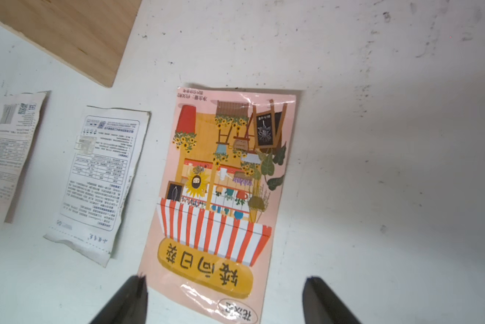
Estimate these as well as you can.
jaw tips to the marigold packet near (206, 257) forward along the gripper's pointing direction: 8.3 cm
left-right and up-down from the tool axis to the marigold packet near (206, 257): 1.2 cm left, 7.7 cm down
